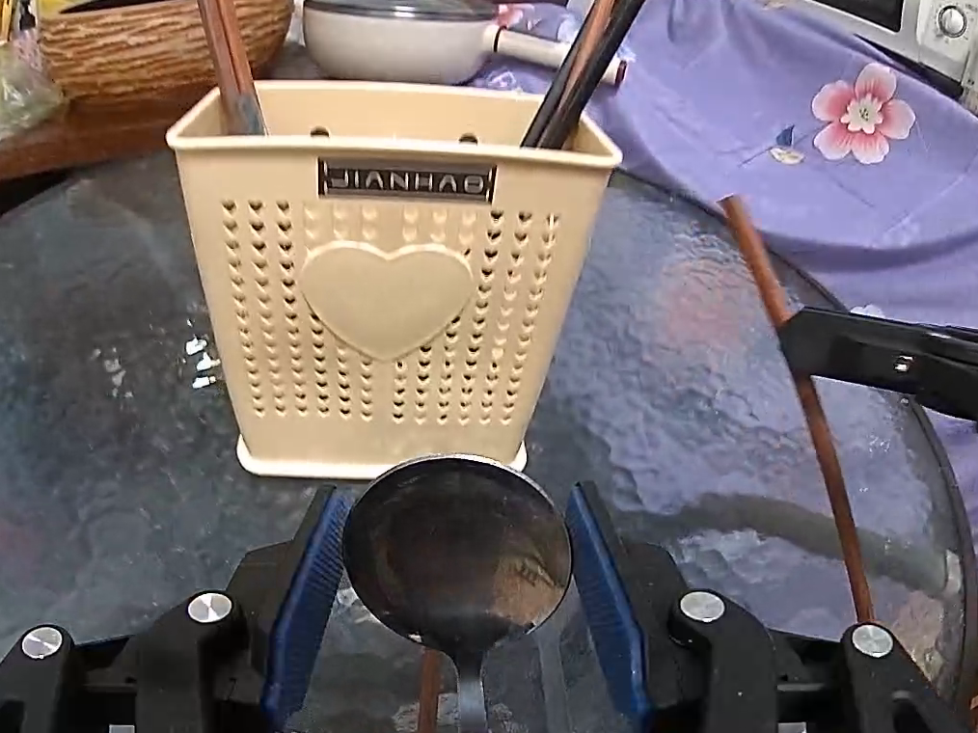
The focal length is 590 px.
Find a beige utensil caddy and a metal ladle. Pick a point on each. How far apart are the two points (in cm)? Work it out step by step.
Beige utensil caddy: pixel (389, 270), depth ≈ 19.1 cm
Metal ladle: pixel (458, 553), depth ≈ 11.4 cm
Offset across the image ≈ 7.0 cm
Depth offset = 19.1 − 11.4 = 7.7 cm
Straight-line distance = √(offset across the image² + depth offset²) = √(7.0² + 7.7²) = 10.4 cm
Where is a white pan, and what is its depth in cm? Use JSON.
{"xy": [362, 35], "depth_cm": 68.1}
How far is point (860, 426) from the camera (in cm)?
32.6
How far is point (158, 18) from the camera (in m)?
0.563
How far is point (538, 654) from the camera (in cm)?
20.4
